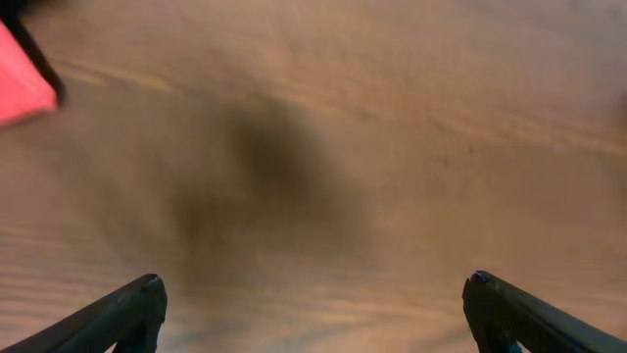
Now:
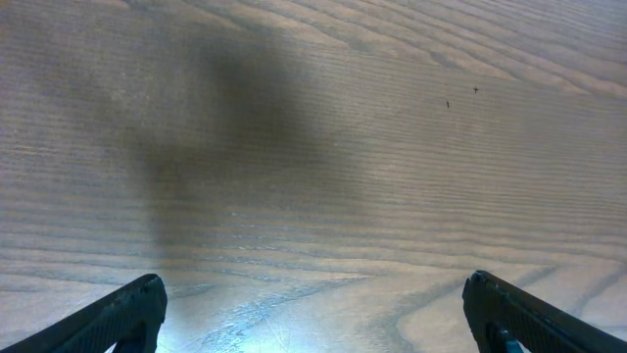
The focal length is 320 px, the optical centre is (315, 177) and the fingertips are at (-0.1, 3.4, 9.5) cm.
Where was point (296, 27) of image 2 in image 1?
[310, 104]
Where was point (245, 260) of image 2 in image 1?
[269, 301]
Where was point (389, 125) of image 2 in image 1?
[394, 182]
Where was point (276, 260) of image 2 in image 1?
[296, 301]
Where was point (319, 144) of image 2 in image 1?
[332, 199]
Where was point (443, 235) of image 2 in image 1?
[449, 281]
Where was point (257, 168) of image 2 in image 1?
[278, 220]
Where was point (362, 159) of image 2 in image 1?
[371, 212]
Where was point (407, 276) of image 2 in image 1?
[417, 320]
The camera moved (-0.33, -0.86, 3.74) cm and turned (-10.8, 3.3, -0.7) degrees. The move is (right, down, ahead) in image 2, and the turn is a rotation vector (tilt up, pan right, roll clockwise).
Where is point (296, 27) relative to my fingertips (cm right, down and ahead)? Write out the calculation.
Same point in image 1: (310, 104)
Lens distortion: small
Without the rotation = (310, 104) rotated by (10.8, -3.3, 0.7) degrees = (292, 36)
Disparity in y = 36 − 27 = 9 px, too small to triangulate
Depth ≈ 24.8 cm
Right of the camera = (x − centre x) × depth ÷ focal length = (296 − 315) × 24.8 ÷ 320 = -1.5 cm
Down from the camera = (y − centre y) × depth ÷ focal length = (27 − 177) × 24.8 ÷ 320 = -11.6 cm
Offset = (right, down, depth) − fingertips = (-1.5, -11.6, 24.8) − (-0.1, 3.4, 9.5) = (-1.4, -15.0, 15.3) cm
Is that point where the fingertips would close? no
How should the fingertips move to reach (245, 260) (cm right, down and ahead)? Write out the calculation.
Same point in image 1: (269, 301)
Lens distortion: small
Without the rotation = (269, 301) rotated by (10.8, -3.3, 0.7) degrees = (252, 236)
Disparity in y = 236 − 260 = -24 px
Pixels from centre = 236 − 177 = 59 px
Depth = (focal length × move down − pixels from centre × move ahead) ÷ disparity = (320 × (-0.86) − 59 × 3.74) ÷ (-24) = (-275.2 − 220.66) ÷ (-24) = -495.86 ÷ (-24) = 20.7 cm
Right of the camera = (x − centre x) × depth ÷ focal length = (245 − 315) × 20.7 ÷ 320 = -4.5 cm
Down from the camera = (y − centre y) × depth ÷ focal length = (260 − 177) × 20.7 ÷ 320 = 5.4 cm
Offset = (right, down, depth) − fingertips = (-4.5, 5.4, 20.7) − (-0.1, 3.4, 9.5) = (-4.4, 2.0, 11.2) cm
Is that point where the fingertips would close? no
